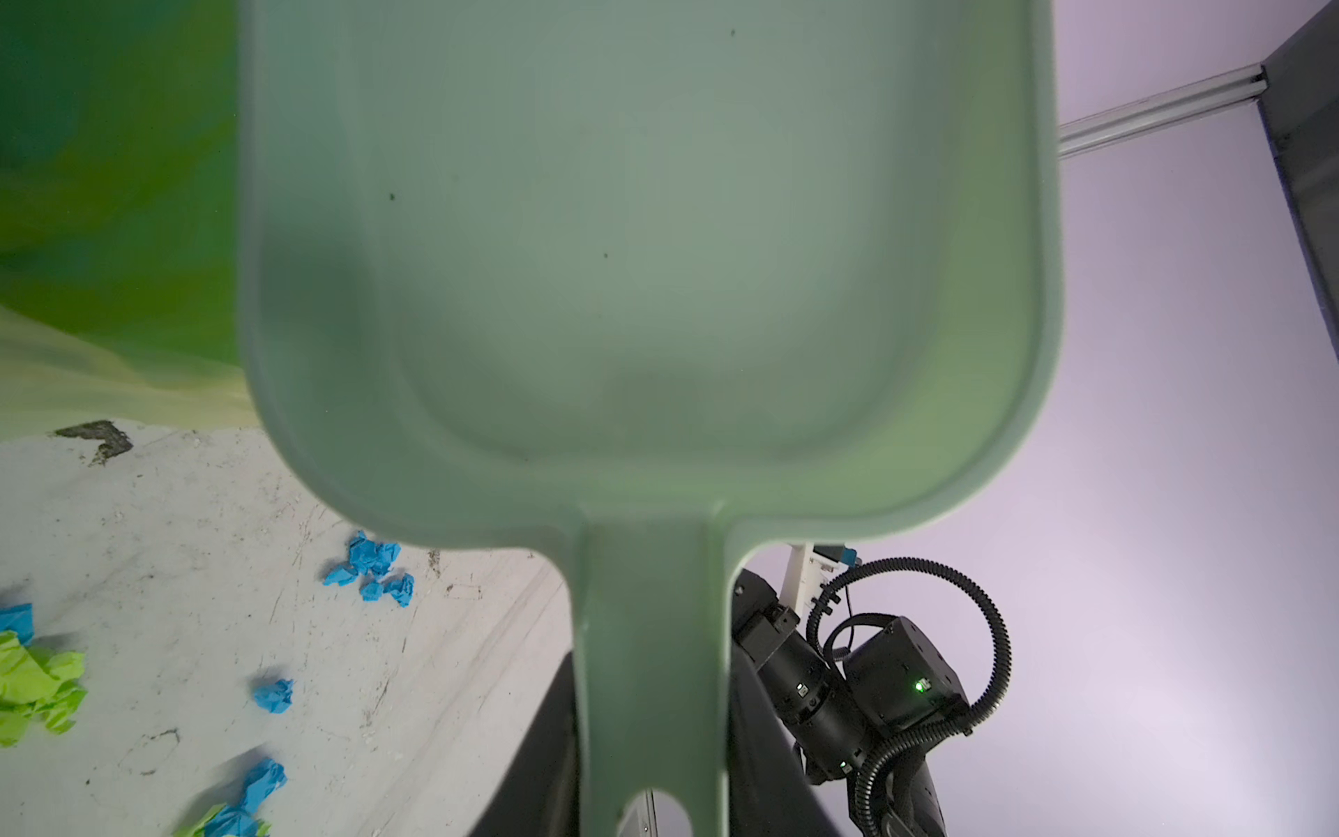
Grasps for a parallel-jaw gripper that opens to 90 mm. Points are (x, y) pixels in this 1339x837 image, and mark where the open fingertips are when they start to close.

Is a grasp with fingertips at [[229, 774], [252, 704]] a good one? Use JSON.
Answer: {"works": false, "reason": "finger_hits_object"}

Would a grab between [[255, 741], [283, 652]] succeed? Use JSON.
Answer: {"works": true}

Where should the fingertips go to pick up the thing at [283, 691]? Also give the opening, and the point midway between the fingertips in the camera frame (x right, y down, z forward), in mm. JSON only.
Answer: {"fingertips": [[263, 726], [275, 669]], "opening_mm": 32, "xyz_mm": [-261, 180, 317]}

